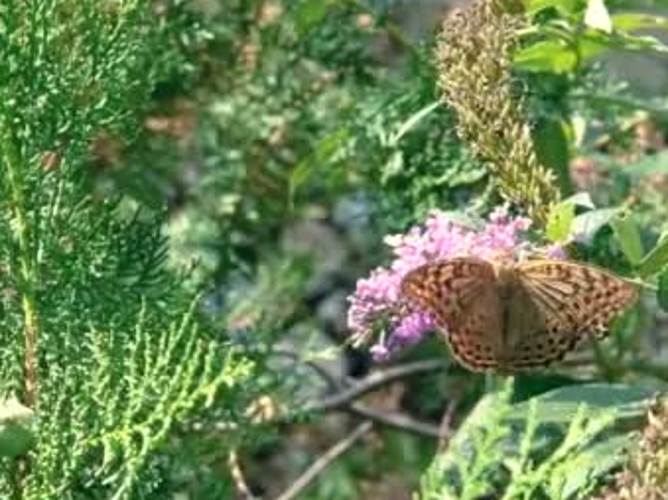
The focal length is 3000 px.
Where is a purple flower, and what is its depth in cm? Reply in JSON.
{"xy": [412, 254], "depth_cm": 90.3}
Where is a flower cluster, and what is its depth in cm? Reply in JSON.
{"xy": [495, 97], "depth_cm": 84.7}
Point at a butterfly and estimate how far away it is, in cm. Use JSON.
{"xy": [517, 308], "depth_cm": 86.9}
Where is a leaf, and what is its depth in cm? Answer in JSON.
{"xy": [661, 109], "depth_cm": 110.1}
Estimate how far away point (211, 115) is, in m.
1.254
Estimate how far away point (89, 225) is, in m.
0.860
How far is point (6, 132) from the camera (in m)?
0.830
